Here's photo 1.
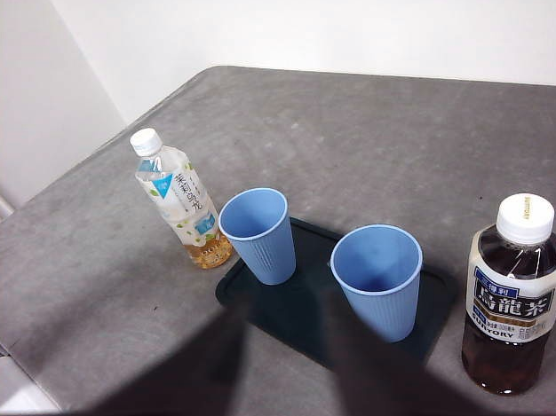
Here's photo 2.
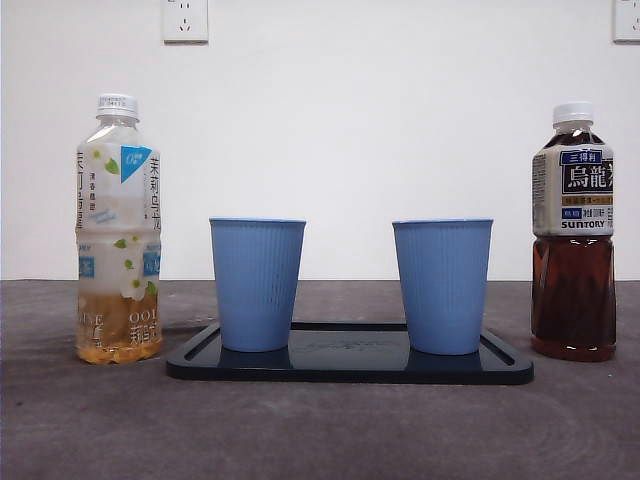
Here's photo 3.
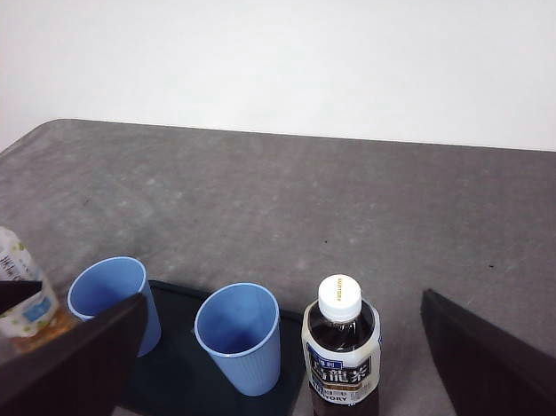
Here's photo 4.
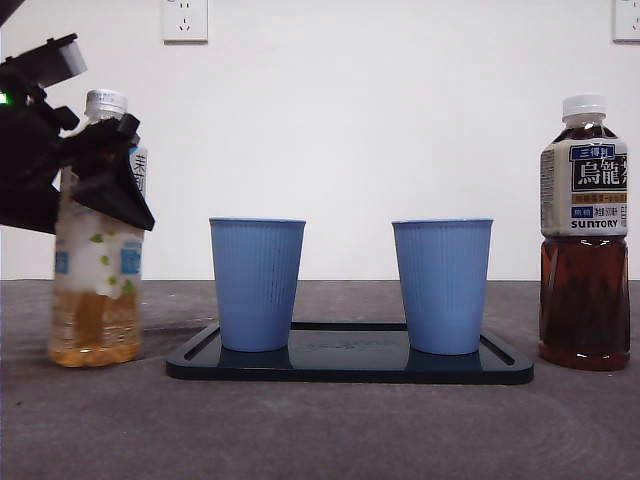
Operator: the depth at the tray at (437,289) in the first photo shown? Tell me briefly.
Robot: I'd estimate 44.9 centimeters.
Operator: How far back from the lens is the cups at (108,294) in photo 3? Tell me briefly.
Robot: Roughly 48.2 centimeters.
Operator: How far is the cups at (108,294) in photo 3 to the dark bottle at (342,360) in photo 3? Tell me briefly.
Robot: Looks like 31.4 centimeters.
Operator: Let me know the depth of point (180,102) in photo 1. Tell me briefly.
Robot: It's about 98.0 centimeters away.
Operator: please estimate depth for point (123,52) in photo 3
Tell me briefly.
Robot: Approximately 83.7 centimeters.
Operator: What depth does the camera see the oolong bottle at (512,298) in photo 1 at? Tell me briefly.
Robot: That's 25.0 centimeters.
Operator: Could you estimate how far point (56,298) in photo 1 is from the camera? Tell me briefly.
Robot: I'd estimate 60.7 centimeters.
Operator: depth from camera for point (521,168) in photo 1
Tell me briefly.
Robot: 54.4 centimeters from the camera.
